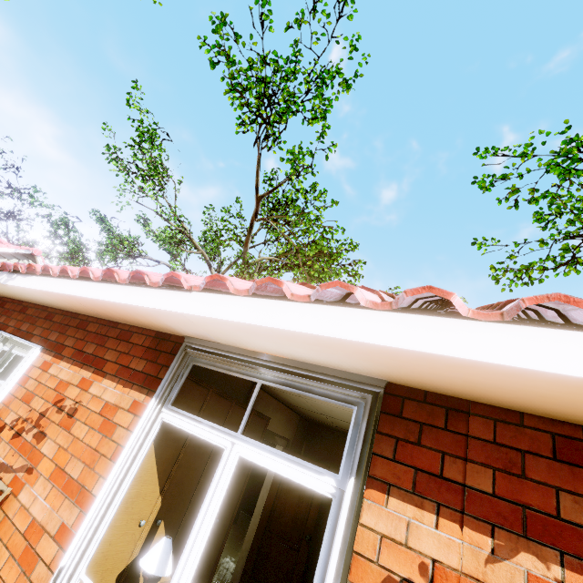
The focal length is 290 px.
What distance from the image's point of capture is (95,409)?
2.96 meters

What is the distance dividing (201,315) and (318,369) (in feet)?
3.19

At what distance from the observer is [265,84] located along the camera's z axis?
906 centimetres

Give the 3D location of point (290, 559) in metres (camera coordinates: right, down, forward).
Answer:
(-0.02, 4.41, 4.79)

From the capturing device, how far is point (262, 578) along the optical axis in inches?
186

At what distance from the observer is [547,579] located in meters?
1.28

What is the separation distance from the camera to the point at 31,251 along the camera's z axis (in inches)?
512

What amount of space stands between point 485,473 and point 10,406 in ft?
16.0

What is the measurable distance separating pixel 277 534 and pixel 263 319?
16.5 feet

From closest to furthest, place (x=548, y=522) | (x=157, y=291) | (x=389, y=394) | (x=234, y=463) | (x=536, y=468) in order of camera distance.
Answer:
1. (x=548, y=522)
2. (x=536, y=468)
3. (x=389, y=394)
4. (x=234, y=463)
5. (x=157, y=291)

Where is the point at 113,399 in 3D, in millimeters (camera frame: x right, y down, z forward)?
(-1793, 1087, 2936)

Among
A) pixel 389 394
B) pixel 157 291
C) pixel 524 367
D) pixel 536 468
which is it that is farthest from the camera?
pixel 157 291

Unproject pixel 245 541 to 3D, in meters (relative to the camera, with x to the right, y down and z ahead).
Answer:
(-0.80, 4.33, 5.05)

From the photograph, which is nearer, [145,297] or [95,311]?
[145,297]

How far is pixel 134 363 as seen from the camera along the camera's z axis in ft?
10.2

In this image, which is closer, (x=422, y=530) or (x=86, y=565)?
(x=422, y=530)

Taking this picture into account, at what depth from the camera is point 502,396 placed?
1547 mm

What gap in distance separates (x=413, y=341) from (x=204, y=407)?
2.64 m

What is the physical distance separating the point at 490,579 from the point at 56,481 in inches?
131

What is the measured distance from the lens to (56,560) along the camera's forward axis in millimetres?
2203

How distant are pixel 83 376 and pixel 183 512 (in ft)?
6.13

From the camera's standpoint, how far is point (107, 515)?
7.52 feet
